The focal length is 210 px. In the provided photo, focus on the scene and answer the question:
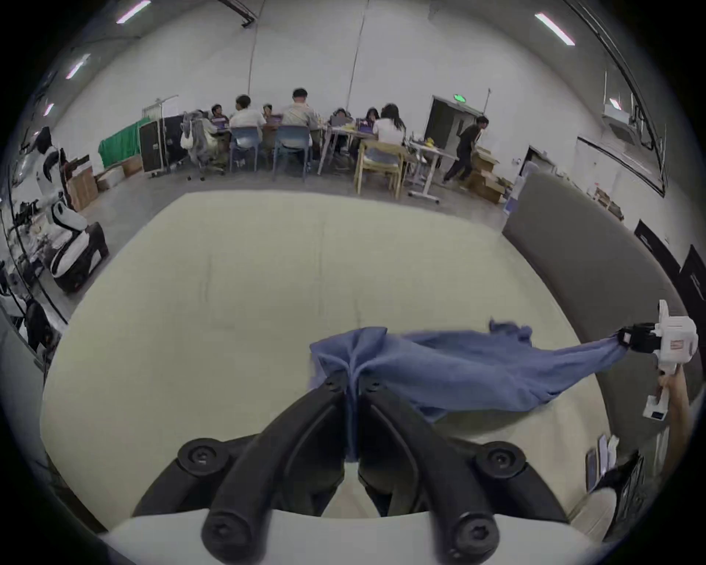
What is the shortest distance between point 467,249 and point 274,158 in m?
2.668

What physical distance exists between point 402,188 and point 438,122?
407.7 cm

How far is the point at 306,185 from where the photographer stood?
2516 millimetres

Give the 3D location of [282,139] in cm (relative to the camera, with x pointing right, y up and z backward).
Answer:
(-91.7, 186.4, -218.6)

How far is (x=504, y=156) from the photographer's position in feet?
15.146

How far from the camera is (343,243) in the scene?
0.683m

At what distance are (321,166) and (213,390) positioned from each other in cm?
324.5

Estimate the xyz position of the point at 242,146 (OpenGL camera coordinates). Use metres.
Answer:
(-1.592, 1.970, -2.313)

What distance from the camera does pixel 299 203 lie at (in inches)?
34.44

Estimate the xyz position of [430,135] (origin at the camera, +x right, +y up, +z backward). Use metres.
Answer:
(2.318, 4.482, -5.012)

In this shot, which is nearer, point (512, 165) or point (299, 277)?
point (299, 277)

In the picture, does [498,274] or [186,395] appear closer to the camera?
[186,395]

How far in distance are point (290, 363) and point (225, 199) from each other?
2.966ft

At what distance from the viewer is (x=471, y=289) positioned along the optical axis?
24.26 inches

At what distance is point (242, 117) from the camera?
199.6 cm

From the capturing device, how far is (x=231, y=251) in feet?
1.875

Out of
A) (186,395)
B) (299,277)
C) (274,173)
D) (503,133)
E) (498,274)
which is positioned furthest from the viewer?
(503,133)

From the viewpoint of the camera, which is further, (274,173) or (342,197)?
(274,173)

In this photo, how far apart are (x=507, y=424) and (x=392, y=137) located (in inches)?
103.82

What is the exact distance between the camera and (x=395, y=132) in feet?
6.513

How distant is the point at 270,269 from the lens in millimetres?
544

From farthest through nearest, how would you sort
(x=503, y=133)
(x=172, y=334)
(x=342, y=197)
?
(x=503, y=133) > (x=342, y=197) > (x=172, y=334)

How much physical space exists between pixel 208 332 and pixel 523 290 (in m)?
1.055
